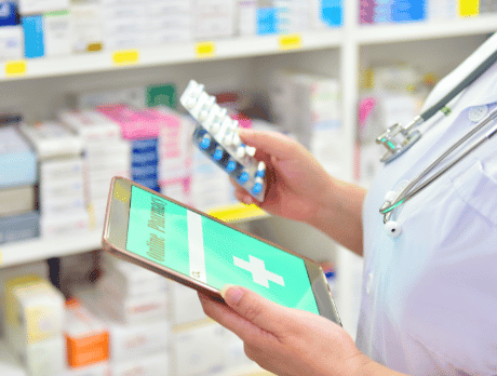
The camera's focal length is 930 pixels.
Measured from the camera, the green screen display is 678 millimetres away.
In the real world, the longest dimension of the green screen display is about 146 millimetres.
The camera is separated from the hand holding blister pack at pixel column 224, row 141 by 744 millimetres.
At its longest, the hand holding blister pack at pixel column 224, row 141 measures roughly 110 millimetres.
